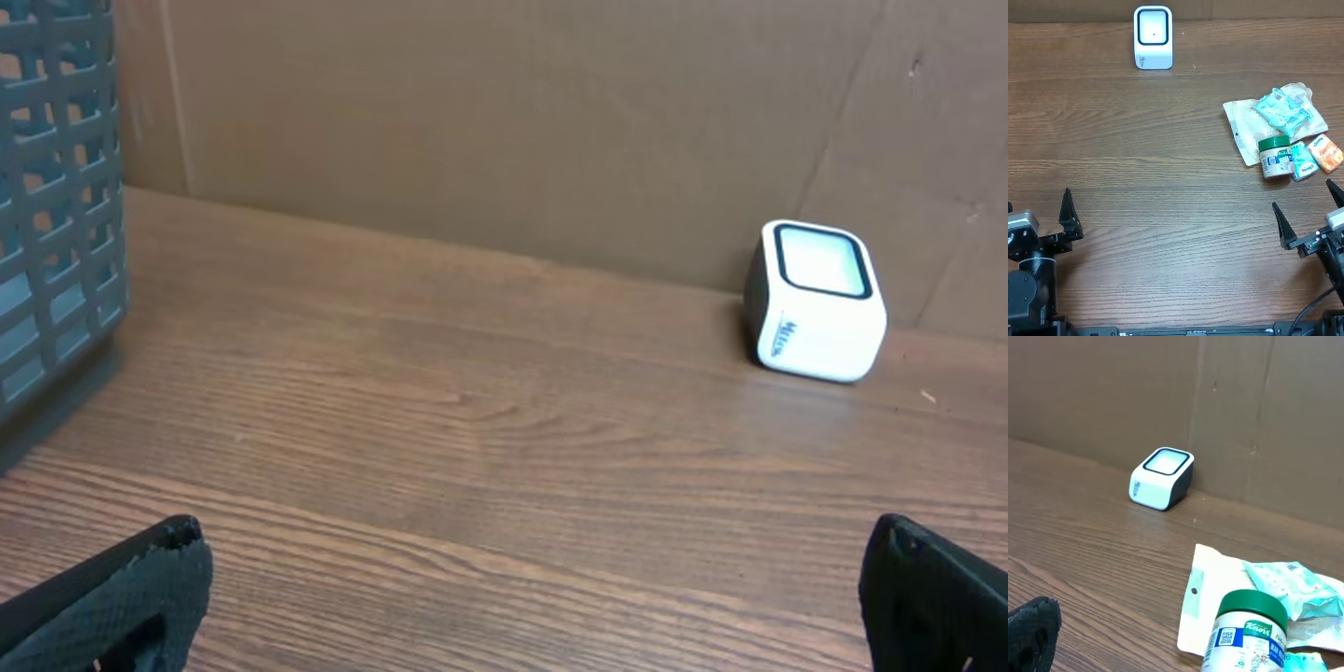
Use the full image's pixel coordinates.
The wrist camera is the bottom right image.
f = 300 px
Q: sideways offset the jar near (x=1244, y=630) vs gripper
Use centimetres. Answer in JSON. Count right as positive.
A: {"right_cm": 2.4}
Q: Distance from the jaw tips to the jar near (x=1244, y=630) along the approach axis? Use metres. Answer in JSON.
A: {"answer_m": 0.107}
